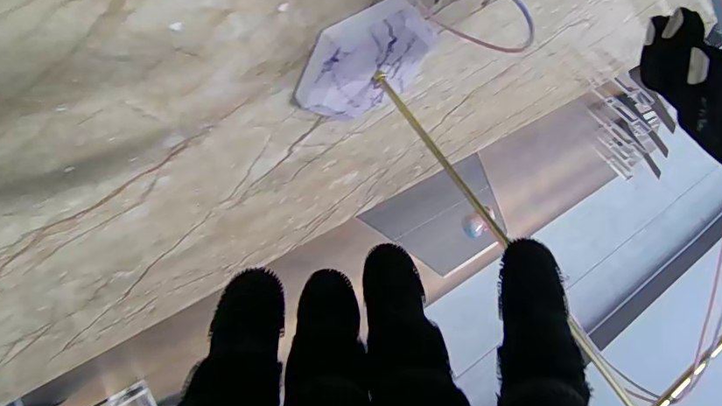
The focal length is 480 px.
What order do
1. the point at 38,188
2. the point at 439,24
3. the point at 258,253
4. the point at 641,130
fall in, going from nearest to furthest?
the point at 38,188 < the point at 439,24 < the point at 258,253 < the point at 641,130

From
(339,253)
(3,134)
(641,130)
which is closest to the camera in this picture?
(3,134)

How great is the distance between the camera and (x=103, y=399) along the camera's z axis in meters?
0.50

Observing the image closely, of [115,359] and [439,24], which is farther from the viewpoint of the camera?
[115,359]

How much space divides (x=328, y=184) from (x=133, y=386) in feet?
0.91

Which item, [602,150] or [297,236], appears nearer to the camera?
[297,236]

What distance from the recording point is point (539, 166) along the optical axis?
72.0cm

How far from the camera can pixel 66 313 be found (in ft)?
1.23

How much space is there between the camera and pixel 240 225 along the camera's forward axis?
41.2 centimetres

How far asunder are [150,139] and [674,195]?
0.83 m

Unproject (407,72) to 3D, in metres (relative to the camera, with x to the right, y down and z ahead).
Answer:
(0.032, -0.089, 0.318)

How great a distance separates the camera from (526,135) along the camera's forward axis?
73.8 centimetres

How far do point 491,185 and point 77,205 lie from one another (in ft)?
1.74

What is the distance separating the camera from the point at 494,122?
577 millimetres

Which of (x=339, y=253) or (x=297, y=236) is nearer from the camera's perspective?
(x=297, y=236)

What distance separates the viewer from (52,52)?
18.9 cm

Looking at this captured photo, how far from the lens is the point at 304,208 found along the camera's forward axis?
0.46 meters

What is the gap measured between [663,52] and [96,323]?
1.455 feet

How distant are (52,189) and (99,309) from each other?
0.18 meters

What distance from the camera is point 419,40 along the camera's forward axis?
0.29m

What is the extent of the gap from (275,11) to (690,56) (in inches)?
7.17

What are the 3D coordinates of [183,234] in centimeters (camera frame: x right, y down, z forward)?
(-13.0, 2.3, 37.2)

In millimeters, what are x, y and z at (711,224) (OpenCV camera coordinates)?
(604, 38, 768)
